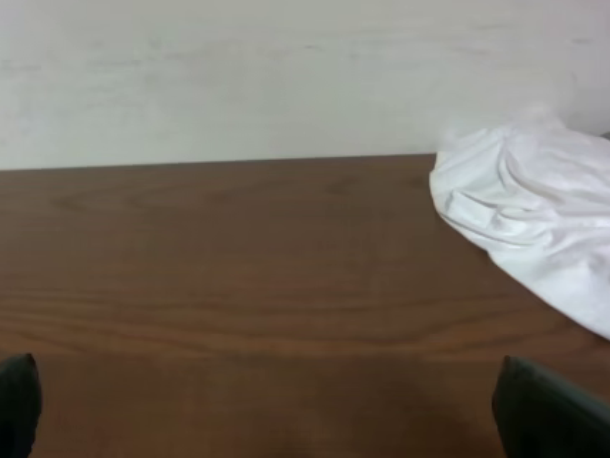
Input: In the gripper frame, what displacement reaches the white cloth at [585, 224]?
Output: 262 mm to the right, 87 mm down, 274 mm forward
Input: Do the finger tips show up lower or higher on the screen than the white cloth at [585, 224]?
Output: lower
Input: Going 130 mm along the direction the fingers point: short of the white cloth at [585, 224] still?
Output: yes
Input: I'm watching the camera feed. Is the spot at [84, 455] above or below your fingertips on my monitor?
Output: below
